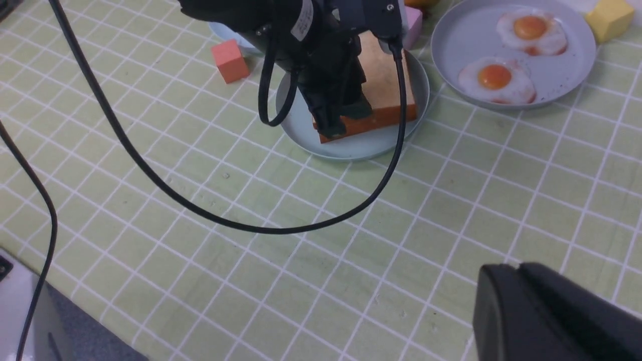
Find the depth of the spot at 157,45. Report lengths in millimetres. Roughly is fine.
677 mm
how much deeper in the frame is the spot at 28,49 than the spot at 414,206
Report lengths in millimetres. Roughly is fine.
231 mm
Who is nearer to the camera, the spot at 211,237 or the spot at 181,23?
the spot at 211,237
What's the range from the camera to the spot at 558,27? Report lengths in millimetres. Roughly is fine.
563 mm
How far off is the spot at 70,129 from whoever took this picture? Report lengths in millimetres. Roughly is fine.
624 mm
